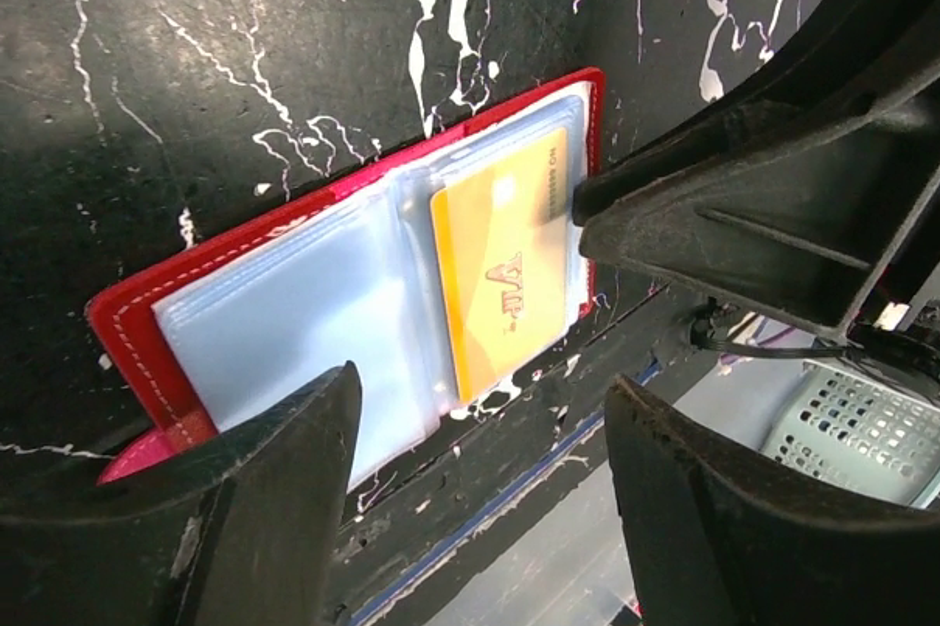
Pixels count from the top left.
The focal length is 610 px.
Would the hand remain short of the gold card following a 4 cm forward move along its axis? Yes or no?
=> yes
Fingertips: closer than 11 cm to the red cover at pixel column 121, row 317? Yes or no?
=> yes
